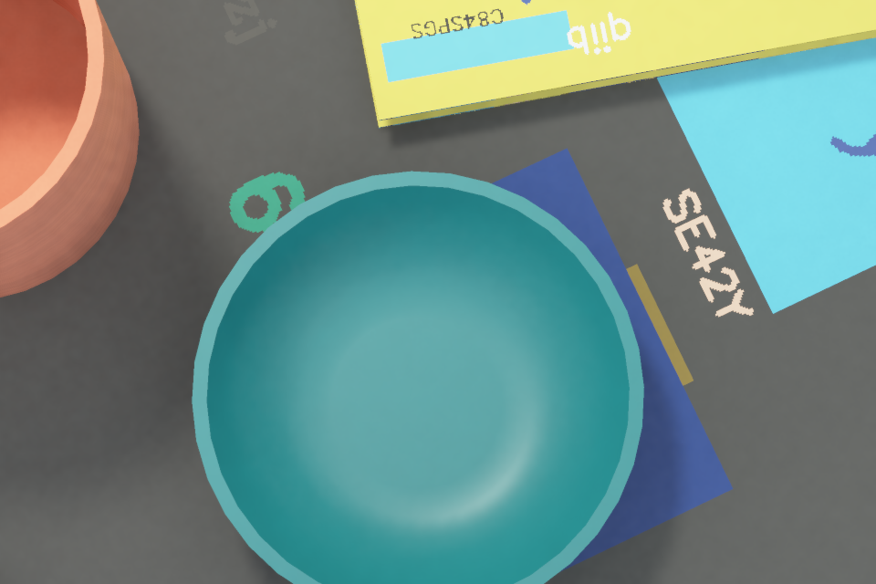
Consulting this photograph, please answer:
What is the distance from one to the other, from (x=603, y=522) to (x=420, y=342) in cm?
5.8

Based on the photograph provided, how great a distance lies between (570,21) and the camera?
57.1 centimetres

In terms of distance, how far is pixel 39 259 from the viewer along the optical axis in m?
0.544

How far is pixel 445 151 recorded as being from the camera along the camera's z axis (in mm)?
576

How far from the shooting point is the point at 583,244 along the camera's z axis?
548mm

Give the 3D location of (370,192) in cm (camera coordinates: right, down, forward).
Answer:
(-1.4, -2.1, 54.9)

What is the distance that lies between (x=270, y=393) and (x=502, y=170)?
0.232 feet

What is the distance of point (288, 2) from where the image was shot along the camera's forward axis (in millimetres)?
579

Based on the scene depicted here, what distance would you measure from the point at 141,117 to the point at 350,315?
6.3cm

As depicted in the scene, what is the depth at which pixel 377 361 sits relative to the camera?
56.6 cm

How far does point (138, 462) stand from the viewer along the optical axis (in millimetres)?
566

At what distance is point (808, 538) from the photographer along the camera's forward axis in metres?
0.568

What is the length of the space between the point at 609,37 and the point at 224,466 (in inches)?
4.91

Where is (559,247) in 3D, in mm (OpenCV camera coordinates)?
(25, -9, 550)

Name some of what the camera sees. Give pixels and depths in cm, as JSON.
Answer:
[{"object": "bowl", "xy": [418, 388], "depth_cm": 56.6}]
